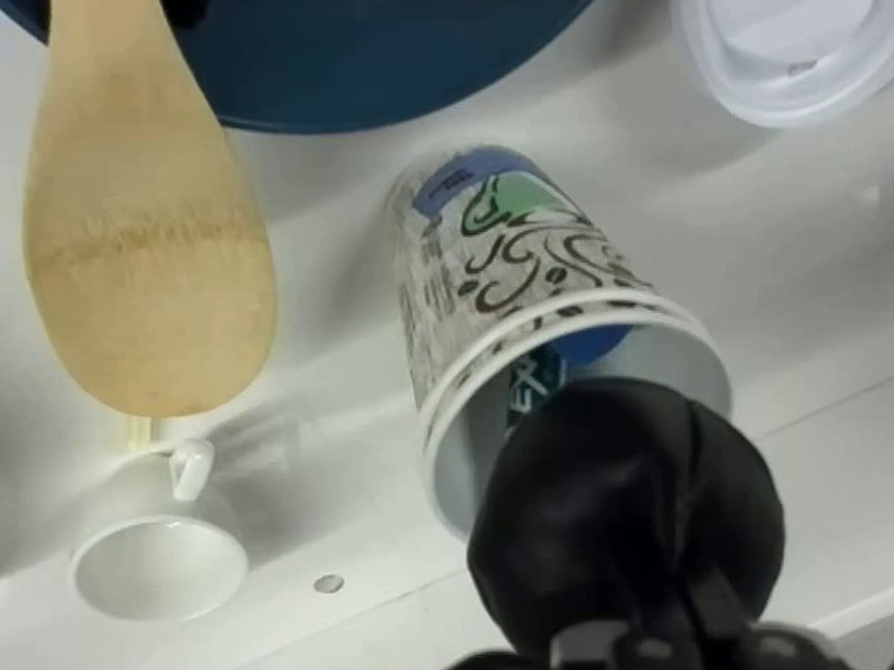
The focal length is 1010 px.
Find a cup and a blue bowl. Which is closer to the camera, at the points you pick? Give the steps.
Cup: pixel (162, 563), depth ≈ 39.2 cm
Blue bowl: pixel (327, 52), depth ≈ 25.2 cm
Compare the depths: 25.2 < 39.2
Closer: blue bowl
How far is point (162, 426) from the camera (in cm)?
38.5
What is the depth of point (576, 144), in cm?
34.8
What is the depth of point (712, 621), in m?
0.136
